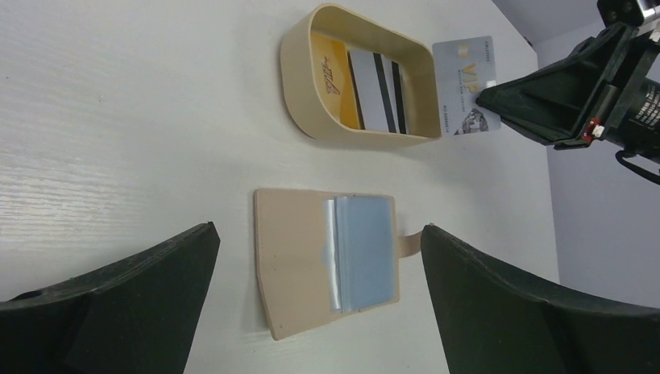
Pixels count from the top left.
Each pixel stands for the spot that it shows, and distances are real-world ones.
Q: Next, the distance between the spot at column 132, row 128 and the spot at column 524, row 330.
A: 210 millimetres
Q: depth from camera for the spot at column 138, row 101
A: 204 millimetres
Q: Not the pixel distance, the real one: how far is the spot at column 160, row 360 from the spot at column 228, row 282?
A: 127 millimetres
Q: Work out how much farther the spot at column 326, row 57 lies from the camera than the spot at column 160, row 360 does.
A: 202 millimetres
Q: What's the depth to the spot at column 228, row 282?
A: 227 millimetres
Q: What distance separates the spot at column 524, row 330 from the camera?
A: 69 millimetres
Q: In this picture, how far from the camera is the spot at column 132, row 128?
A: 200 millimetres
